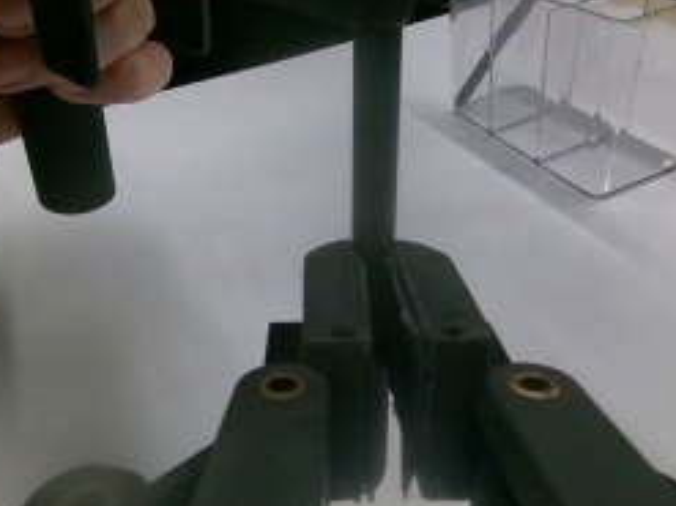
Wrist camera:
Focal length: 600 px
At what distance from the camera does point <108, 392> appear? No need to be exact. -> 23 cm
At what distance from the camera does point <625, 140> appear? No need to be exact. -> 27 cm
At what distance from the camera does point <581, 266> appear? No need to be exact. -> 25 cm
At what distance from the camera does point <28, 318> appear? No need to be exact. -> 28 cm
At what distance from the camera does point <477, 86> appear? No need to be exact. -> 34 cm
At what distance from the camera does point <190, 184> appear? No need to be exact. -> 35 cm
